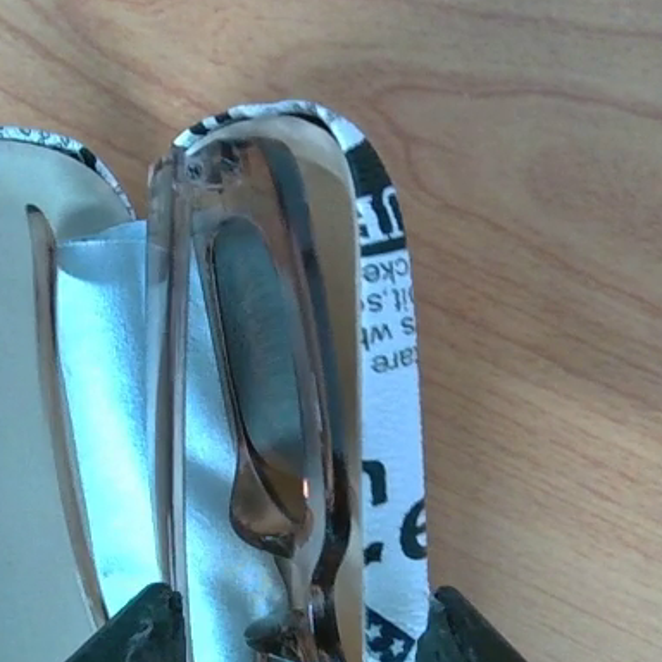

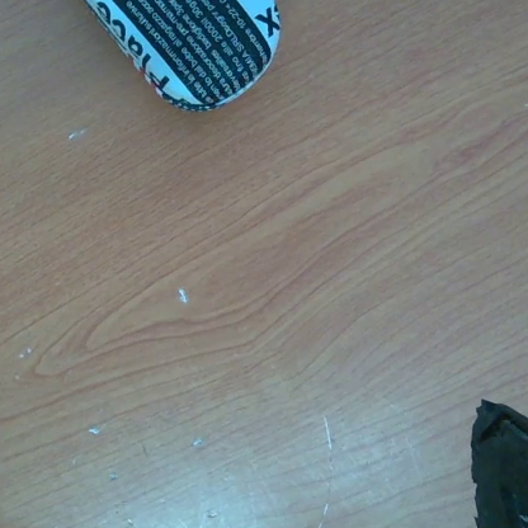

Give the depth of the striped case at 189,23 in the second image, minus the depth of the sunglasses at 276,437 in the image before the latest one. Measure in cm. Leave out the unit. 8.1
